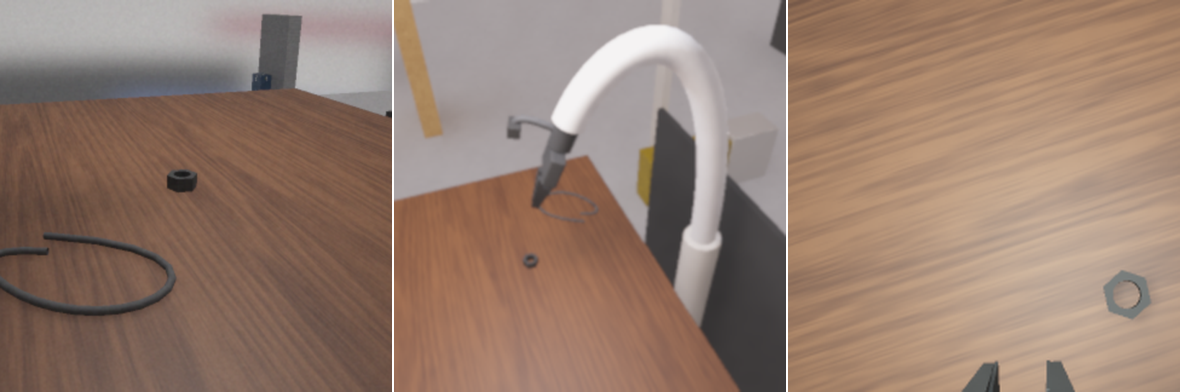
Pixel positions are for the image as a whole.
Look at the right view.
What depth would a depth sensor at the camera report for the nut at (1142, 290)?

Its depth is about 33 centimetres.

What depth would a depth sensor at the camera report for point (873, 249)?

Its depth is about 41 centimetres.

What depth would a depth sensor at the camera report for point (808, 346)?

Its depth is about 41 centimetres.

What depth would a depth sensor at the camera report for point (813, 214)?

Its depth is about 43 centimetres.

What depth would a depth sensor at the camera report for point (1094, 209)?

Its depth is about 37 centimetres.

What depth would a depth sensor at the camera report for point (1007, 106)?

Its depth is about 41 centimetres.

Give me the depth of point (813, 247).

Looks like 42 centimetres.

